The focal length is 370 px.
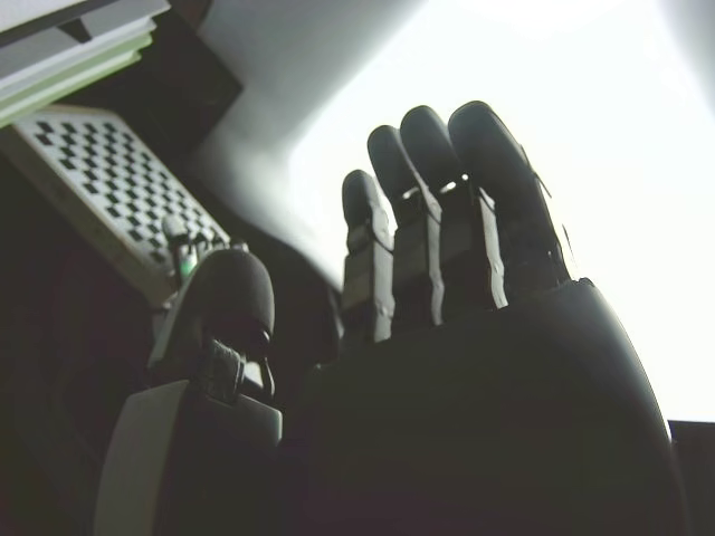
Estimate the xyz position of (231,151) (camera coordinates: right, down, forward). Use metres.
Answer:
(-0.241, -0.215, 0.590)

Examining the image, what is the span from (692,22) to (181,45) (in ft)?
1.753

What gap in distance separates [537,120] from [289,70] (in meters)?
0.295

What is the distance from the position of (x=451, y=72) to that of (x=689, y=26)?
0.192 m

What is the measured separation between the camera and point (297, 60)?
0.433 meters

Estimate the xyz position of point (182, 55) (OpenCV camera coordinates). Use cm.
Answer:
(-25.5, -29.4, 46.4)

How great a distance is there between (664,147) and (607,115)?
6.0 centimetres

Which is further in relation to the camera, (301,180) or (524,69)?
(301,180)

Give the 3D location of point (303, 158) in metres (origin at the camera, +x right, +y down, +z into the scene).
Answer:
(-0.115, -0.186, 0.537)

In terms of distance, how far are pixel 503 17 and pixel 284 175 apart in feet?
1.221

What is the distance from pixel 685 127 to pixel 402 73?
269 mm

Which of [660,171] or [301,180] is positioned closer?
[660,171]

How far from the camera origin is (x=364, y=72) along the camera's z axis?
1.339ft

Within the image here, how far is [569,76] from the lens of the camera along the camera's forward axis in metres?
0.329

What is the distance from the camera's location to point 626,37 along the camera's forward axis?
0.289 metres

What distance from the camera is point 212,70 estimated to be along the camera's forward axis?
0.480 metres

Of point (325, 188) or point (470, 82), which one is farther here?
point (325, 188)

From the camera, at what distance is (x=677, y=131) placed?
1.048 feet

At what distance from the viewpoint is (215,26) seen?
447mm

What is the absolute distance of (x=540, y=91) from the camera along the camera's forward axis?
13.69 inches

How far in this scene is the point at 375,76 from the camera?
1.336ft
